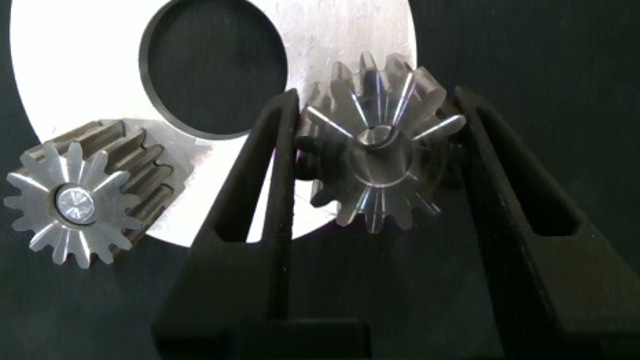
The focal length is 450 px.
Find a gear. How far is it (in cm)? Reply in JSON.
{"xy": [372, 132], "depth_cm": 10.1}
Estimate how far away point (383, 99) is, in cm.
10.2
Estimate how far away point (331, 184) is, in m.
0.107
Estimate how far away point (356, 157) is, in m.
0.102
